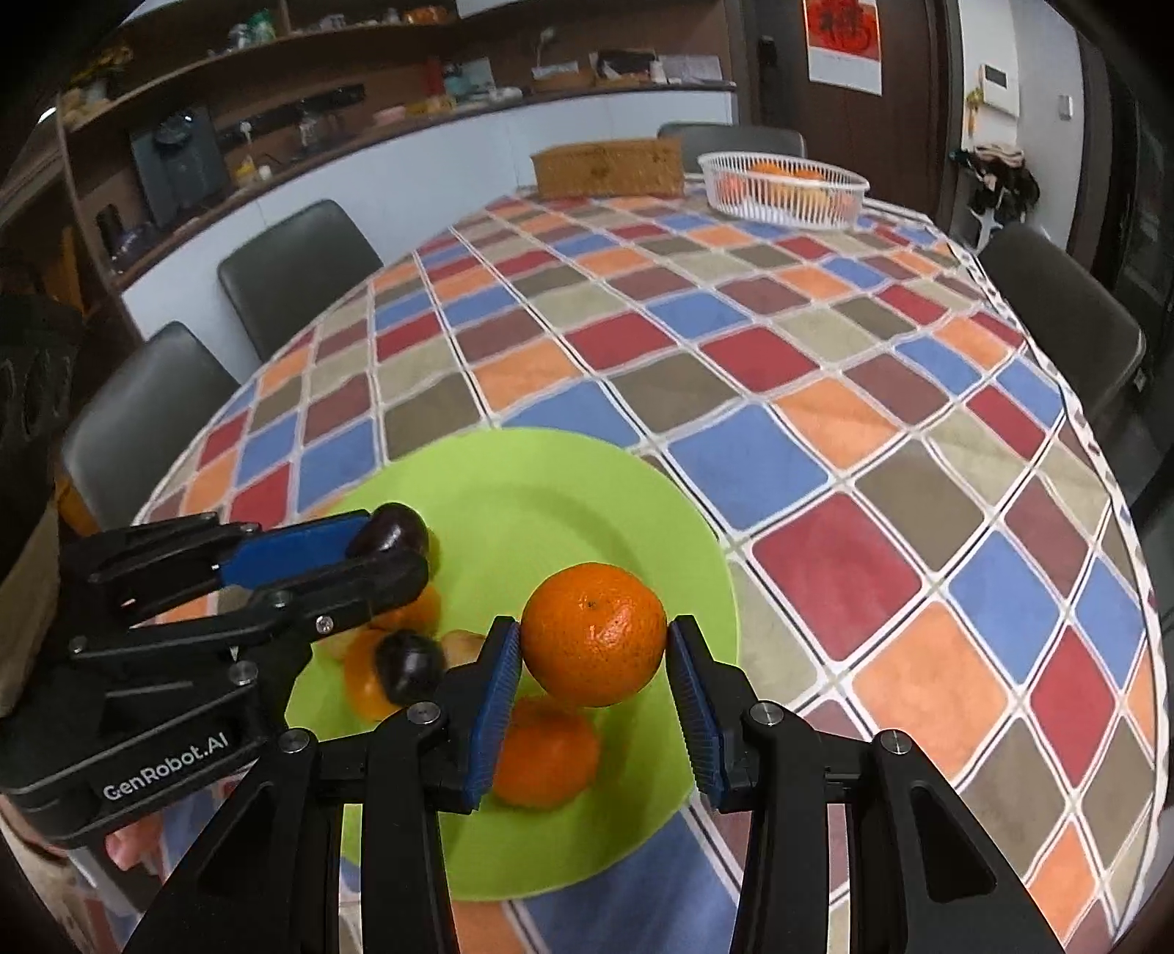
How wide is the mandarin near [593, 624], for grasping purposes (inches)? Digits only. 1.5
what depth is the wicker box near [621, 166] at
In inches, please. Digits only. 23.5
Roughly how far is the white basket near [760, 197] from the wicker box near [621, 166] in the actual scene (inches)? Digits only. 9.9
